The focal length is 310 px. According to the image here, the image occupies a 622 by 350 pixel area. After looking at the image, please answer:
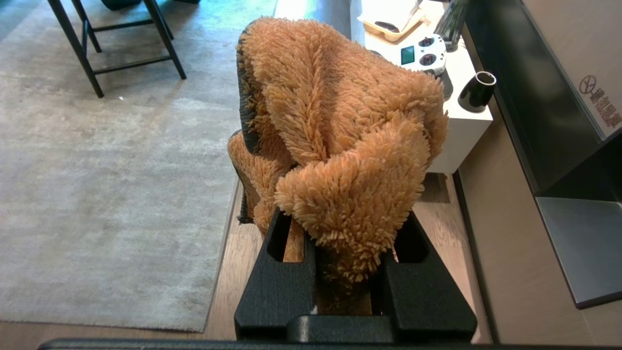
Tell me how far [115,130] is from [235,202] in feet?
2.26

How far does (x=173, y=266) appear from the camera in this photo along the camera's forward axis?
1.08 meters

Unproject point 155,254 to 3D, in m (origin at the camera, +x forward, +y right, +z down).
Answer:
(1.101, -0.550, 0.298)

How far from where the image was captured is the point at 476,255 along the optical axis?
1106mm

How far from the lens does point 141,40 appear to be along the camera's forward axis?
1767 millimetres

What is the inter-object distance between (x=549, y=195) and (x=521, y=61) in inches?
16.56

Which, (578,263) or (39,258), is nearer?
(578,263)

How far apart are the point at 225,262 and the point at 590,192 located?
44.20 inches

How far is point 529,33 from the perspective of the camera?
911 millimetres

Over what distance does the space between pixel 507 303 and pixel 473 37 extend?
0.98 m

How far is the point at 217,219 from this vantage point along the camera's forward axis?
1188mm

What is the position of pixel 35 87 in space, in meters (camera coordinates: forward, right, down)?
(1.525, -1.355, -0.412)

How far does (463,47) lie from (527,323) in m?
0.99

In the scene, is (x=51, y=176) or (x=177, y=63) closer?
(x=51, y=176)

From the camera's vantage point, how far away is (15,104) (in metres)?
1.46

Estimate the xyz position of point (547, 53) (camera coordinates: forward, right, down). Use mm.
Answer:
(838, 662, -325)

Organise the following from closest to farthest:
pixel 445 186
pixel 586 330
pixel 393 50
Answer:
pixel 586 330, pixel 393 50, pixel 445 186

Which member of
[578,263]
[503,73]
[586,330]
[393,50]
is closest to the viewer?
[586,330]

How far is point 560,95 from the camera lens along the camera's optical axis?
0.79 m

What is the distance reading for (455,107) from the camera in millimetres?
1018

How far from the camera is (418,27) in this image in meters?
1.25

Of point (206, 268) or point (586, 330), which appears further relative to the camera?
point (206, 268)

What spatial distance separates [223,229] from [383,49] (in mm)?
907
